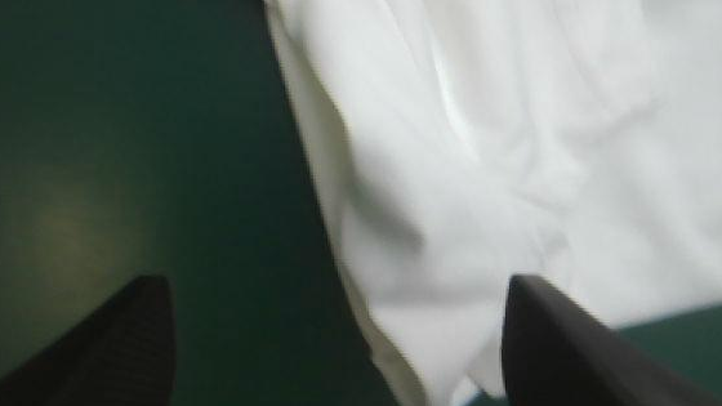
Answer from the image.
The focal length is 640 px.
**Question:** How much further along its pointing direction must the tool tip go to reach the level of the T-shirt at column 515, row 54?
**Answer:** Close to 0.101 metres.

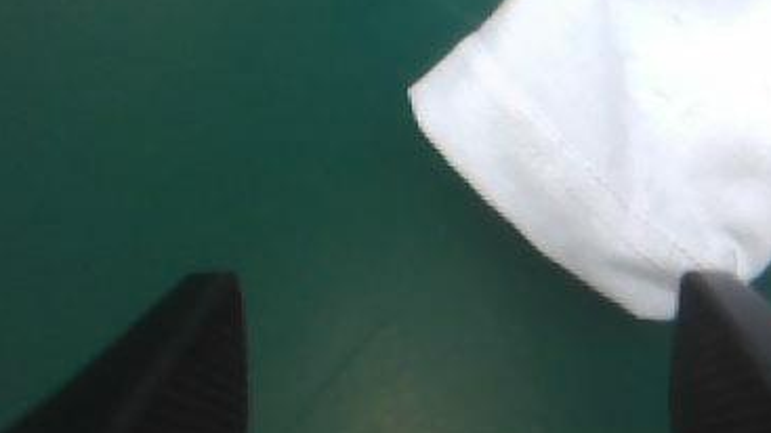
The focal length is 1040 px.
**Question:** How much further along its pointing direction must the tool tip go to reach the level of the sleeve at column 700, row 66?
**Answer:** Close to 0.118 metres.

